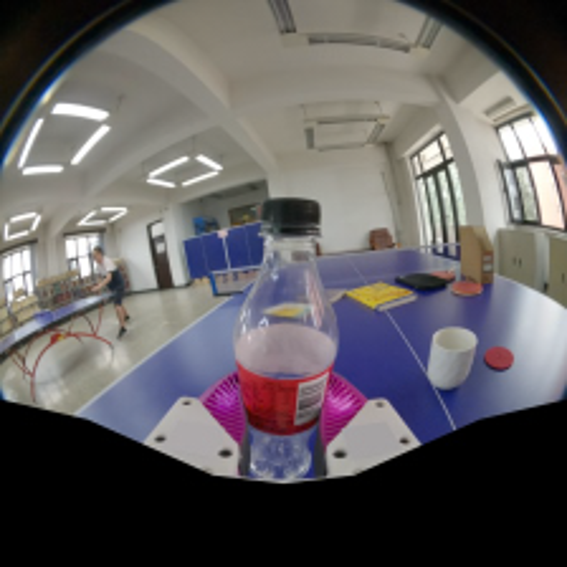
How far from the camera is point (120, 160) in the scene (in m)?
2.715

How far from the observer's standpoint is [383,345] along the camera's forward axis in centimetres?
48.6

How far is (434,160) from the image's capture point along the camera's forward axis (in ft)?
12.155

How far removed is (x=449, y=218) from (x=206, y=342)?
5.351m

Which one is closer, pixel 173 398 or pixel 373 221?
pixel 173 398

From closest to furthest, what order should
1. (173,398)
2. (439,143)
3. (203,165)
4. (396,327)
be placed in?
1. (173,398)
2. (396,327)
3. (439,143)
4. (203,165)

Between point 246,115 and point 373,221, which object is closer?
point 246,115

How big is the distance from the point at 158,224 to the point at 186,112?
20.470ft

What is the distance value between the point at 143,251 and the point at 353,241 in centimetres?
811.7

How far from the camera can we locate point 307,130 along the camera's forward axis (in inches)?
141.95

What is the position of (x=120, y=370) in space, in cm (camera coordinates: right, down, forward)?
(-208.4, 112.2, 204.8)

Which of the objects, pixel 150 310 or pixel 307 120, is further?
pixel 150 310

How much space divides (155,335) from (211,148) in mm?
4454

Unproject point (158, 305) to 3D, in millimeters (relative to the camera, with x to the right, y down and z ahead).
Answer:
(-3539, 626, 5503)

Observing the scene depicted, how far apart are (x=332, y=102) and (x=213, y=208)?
6971 millimetres

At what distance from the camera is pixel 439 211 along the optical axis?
162.12 inches

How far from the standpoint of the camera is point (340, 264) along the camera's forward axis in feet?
5.835

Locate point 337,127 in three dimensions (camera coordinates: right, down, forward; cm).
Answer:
(132.1, -379.0, 431.3)

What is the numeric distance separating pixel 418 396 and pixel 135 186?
24.376 feet

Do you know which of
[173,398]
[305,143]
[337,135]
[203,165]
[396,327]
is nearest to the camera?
[173,398]

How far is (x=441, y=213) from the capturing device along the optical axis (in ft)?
13.268

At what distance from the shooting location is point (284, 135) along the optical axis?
456.3 cm

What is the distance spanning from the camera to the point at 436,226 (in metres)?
4.466
